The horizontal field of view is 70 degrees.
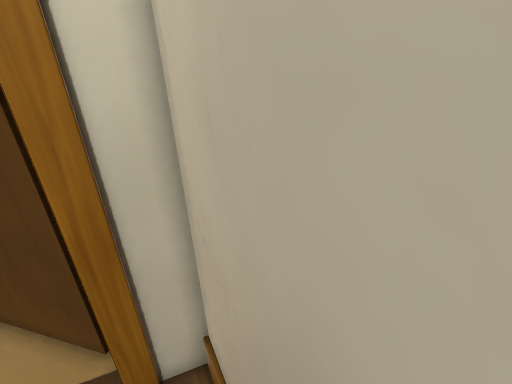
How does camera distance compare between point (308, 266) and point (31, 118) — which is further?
point (31, 118)

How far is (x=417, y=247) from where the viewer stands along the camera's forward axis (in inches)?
3.93

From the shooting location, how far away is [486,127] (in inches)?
2.87

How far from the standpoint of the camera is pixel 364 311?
5.30 inches

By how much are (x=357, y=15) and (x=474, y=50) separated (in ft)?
0.125

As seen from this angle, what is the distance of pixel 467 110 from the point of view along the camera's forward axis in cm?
7.6

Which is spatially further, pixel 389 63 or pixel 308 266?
pixel 308 266

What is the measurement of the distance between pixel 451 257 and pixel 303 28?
0.286 feet

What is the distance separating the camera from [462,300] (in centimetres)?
9.0

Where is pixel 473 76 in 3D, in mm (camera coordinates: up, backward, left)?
(23, -73, -43)

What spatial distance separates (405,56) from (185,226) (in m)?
0.503

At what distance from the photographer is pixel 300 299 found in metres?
0.193

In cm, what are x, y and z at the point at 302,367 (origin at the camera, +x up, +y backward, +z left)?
(-10.4, -21.8, -2.8)

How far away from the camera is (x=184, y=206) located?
1.785ft

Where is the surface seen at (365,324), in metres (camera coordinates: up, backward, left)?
(-0.049, -0.136, -0.041)

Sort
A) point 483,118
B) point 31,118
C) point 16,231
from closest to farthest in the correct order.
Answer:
point 483,118 → point 31,118 → point 16,231

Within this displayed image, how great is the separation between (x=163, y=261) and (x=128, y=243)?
0.220 ft

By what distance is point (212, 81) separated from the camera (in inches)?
9.84

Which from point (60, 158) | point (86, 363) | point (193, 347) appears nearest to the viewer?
point (60, 158)

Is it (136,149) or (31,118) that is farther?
(136,149)

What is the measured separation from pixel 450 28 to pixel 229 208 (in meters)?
0.231

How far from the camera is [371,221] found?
11.7cm
